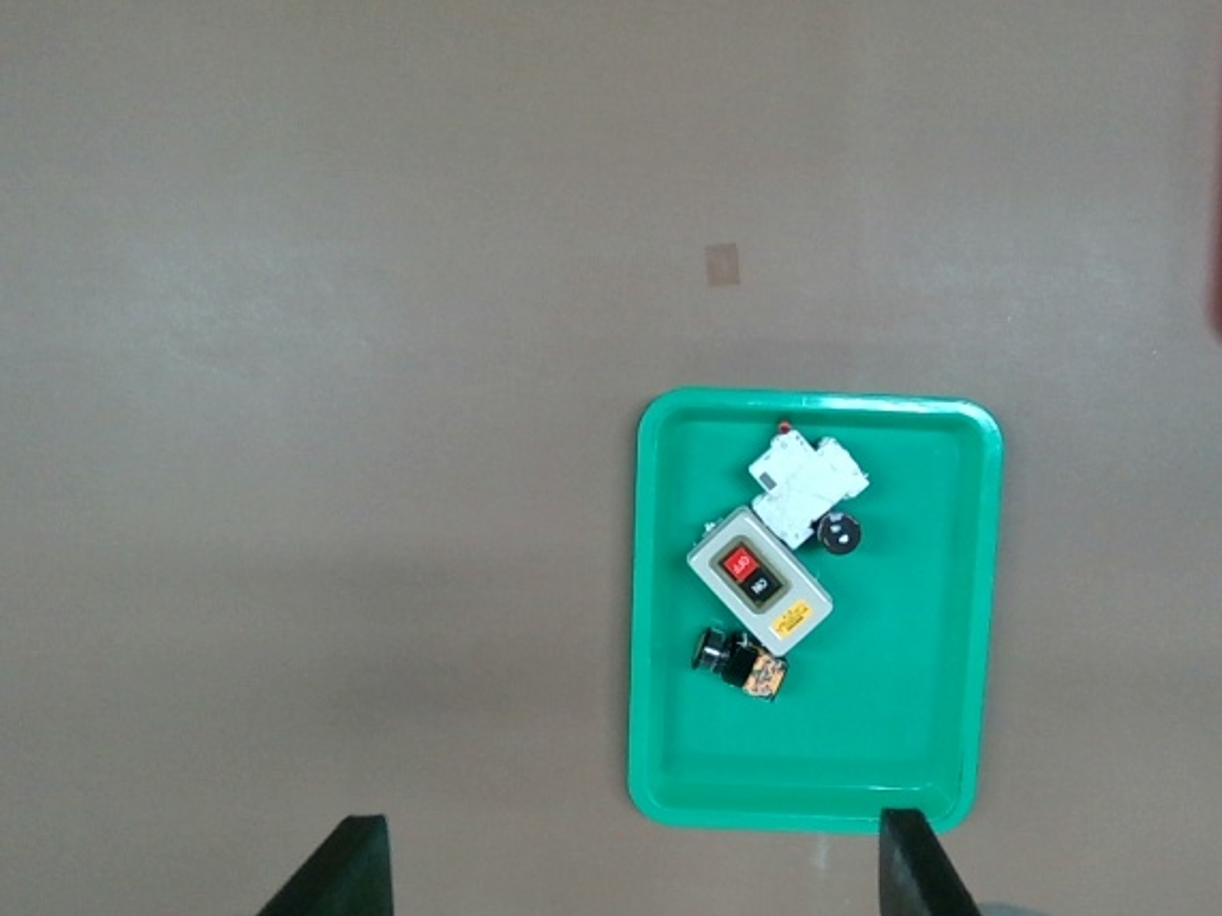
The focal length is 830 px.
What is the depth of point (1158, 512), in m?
0.627
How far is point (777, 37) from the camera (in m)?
0.587
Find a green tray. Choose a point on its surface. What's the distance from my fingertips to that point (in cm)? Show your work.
Where the fingertips would meet: pixel (639, 828), depth ~ 16.4 cm
Green tray: pixel (867, 730), depth ~ 64.5 cm
Ahead = object depth - fingertip depth = 64.5 - 16.4 = 48.1 cm
Right of the fingertips ~ 14.7 cm
Down from the fingertips ~ 10.6 cm
Distance = sqrt(ahead**2 + right**2 + down**2) = sqrt(48.1**2 + 14.7**2 + 10.6**2) = 51.4 cm
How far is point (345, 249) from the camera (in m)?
0.608
